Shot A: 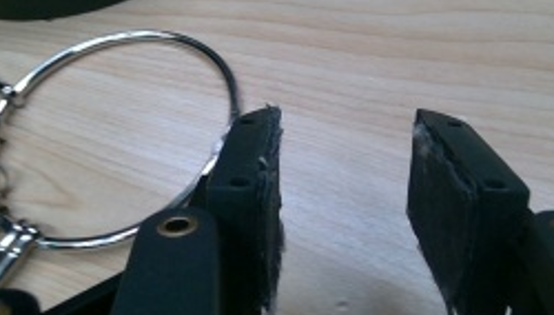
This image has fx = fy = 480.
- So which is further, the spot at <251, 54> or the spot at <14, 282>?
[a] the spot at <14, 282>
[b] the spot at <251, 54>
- [b]
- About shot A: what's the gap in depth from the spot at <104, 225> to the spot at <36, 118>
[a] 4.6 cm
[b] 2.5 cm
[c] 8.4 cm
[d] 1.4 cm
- [b]
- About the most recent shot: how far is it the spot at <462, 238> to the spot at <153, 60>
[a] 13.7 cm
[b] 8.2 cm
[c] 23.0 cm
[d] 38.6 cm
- [a]
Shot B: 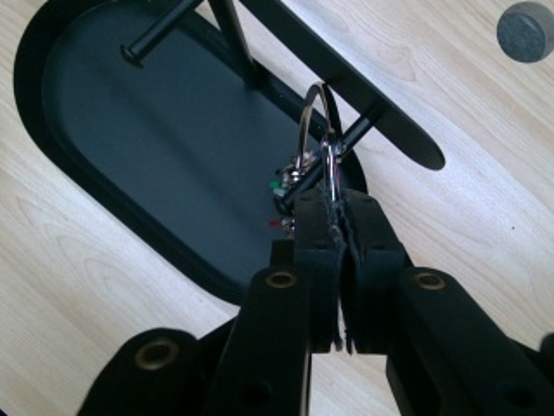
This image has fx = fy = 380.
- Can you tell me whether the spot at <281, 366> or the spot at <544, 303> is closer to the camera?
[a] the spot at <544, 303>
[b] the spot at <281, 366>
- [b]
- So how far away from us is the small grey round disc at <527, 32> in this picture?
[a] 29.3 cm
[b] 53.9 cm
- [a]
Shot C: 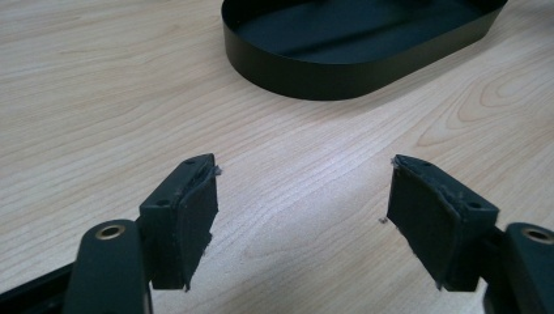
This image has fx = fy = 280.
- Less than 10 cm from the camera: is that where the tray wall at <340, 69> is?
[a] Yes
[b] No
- [b]
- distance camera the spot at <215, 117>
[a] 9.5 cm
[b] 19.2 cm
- [b]
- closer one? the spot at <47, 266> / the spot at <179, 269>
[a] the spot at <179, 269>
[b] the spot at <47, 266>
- [a]
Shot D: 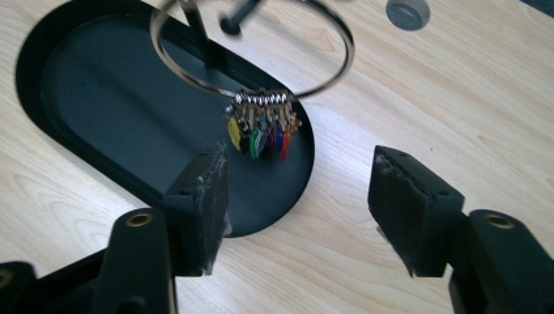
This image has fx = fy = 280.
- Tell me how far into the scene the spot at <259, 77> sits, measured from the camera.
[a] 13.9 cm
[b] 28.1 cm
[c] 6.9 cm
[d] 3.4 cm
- [b]
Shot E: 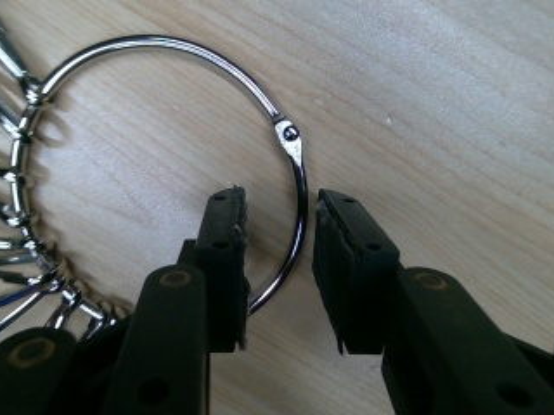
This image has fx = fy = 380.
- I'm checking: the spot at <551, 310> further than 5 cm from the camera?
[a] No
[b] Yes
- [b]
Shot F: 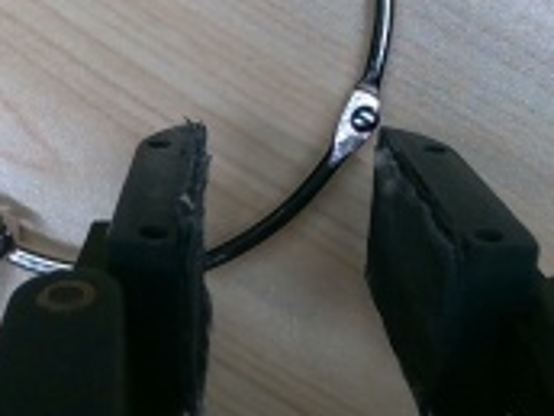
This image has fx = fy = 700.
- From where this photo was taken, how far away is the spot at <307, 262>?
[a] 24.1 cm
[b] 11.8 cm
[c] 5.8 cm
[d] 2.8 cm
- [b]
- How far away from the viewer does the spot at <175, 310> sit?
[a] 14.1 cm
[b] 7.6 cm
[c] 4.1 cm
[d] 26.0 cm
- [b]
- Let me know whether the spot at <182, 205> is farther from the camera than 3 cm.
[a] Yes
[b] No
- [a]
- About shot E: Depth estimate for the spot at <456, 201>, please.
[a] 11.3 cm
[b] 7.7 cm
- [a]
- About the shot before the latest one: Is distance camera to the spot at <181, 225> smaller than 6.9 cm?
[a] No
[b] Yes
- [a]
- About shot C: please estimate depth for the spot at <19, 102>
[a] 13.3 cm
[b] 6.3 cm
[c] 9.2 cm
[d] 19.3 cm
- [d]
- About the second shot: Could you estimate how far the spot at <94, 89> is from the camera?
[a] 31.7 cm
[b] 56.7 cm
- [a]
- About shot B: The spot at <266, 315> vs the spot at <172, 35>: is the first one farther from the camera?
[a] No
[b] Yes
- [a]
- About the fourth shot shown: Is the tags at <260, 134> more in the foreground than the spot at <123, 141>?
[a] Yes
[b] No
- [a]
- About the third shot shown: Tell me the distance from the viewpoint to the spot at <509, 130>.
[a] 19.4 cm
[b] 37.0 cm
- [a]
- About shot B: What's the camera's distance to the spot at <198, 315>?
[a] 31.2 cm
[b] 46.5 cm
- [a]
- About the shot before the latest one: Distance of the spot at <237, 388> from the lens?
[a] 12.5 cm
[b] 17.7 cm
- [a]
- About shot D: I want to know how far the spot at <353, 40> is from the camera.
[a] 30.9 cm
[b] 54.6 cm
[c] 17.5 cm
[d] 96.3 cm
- [a]
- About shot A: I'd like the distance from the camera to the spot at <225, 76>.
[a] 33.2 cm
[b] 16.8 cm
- [b]
